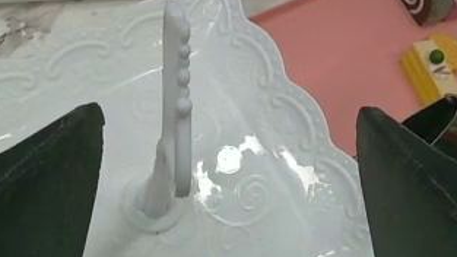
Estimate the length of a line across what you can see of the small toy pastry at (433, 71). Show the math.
Physical size: about 4.0 cm
Endpoints: (411, 83), (447, 64)
Size in pixels = sqrt((447 - 411)^2 + (83 - 64)^2) = 41 px
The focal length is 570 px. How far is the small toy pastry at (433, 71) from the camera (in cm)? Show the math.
Depth = focal length * physical size / size in pixels = 570 * 4.0 / 41 = 55.6 cm
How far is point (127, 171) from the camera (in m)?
0.21
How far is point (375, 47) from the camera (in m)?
0.60
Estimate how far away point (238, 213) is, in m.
0.21
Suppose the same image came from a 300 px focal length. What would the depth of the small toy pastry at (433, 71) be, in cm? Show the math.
Depth = focal length * physical size / size in pixels = 300 * 4.0 / 41 = 29.3 cm
